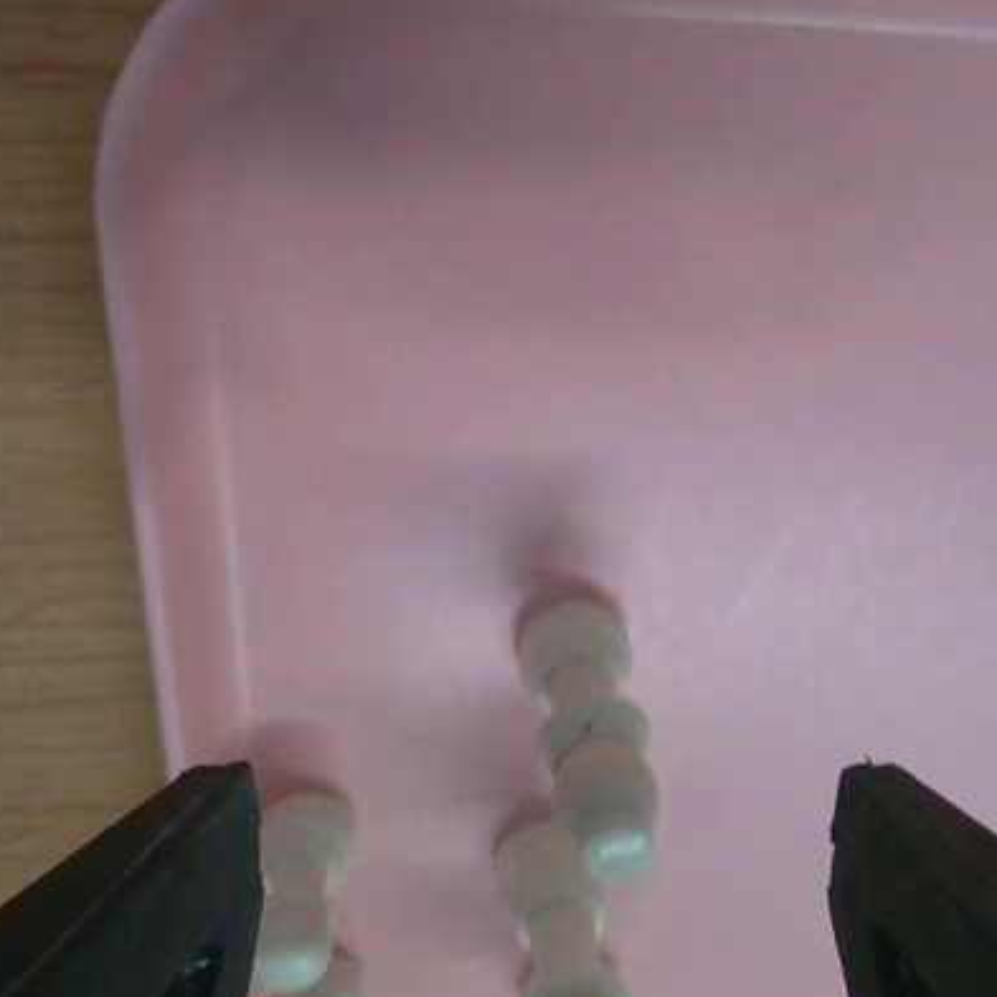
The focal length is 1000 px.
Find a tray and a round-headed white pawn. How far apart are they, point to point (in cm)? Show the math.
Tray: pixel (868, 300), depth ≈ 13.1 cm
Round-headed white pawn: pixel (310, 833), depth ≈ 15.2 cm
Gap in the image plane ≈ 11.1 cm
Depth gap = 15.2 − 13.1 = 2.1 cm
Straight-line distance = √(gap in the image plane² + depth gap²) = √(11.1² + 2.1²) = 11.3 cm
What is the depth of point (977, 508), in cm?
14.6
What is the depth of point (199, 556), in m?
0.13
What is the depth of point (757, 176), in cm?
12.3
